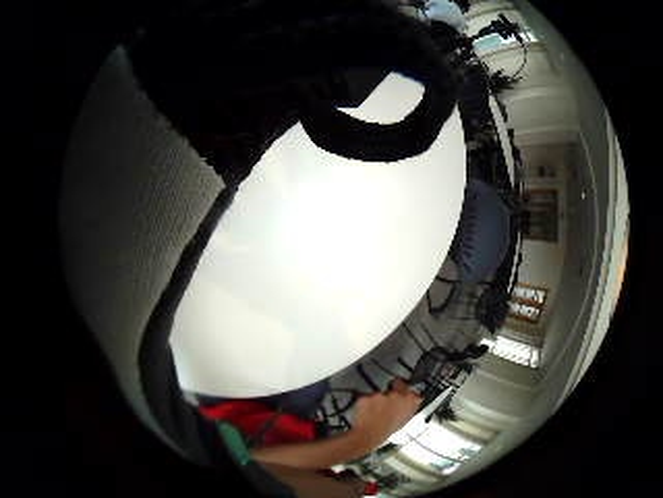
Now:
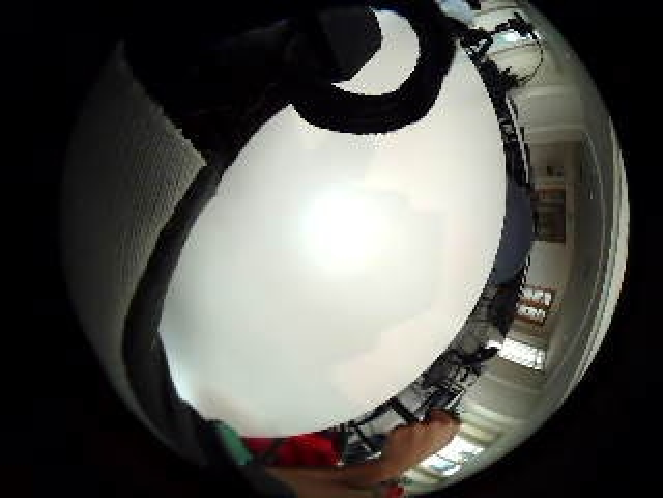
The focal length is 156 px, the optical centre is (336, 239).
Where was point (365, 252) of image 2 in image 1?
[283, 263]
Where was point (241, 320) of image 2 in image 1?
[220, 291]
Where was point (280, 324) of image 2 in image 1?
[238, 295]
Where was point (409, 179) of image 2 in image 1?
[315, 222]
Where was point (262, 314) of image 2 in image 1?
[230, 289]
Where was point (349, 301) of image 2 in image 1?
[273, 288]
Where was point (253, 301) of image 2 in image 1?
[226, 282]
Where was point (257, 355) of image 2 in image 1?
[226, 312]
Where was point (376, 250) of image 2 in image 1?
[289, 263]
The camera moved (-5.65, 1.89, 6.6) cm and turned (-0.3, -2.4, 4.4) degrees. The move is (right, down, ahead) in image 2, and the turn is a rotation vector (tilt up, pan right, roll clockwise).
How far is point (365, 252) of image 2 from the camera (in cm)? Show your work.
Match in image 1: (283, 263)
Lens distortion: small
With the camera's turn undone = (283, 263) rotated by (0.3, 2.4, -4.4) degrees = (292, 266)
Parallax in x = 292 − 365 = -73 px
Pixels from centre = 292 − 336 = -44 px
Depth = (focal length × move right − pixels from centre × move ahead) / parallax = (156 × (-5.65) − (-44) × 6.6) / (-73) = (-881.4 − (-290.4)) / (-73) = -591 / (-73) = 8.1 cm
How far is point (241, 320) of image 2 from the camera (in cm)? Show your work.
Match in image 1: (220, 291)
Lens distortion: too large to triangulate
Estimated depth ≈ 6.0 cm
